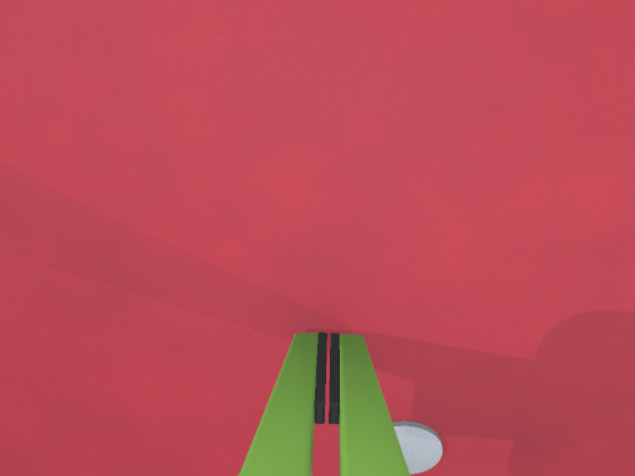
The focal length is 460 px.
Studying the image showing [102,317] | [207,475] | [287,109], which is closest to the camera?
[287,109]

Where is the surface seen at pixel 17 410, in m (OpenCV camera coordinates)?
(-0.090, 0.052, 0.139)

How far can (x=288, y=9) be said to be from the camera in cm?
8.1

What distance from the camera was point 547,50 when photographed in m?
0.080

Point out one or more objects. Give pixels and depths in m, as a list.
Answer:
- coin [418,445]: 0.127 m

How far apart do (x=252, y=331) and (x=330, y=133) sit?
0.178 ft

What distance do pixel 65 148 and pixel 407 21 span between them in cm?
7.3

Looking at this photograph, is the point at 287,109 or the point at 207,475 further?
the point at 207,475

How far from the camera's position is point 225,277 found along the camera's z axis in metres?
0.109

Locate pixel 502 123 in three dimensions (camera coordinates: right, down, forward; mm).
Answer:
(35, -21, 87)

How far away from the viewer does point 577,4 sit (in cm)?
7.6

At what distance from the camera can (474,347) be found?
112 millimetres

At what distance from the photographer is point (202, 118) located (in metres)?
0.091

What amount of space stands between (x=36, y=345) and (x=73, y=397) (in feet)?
0.065

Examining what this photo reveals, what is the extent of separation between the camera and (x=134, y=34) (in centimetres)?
8.5

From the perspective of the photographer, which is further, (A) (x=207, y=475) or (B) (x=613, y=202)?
(A) (x=207, y=475)

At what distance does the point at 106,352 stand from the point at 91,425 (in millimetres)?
32

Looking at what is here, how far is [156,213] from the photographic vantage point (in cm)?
10.2
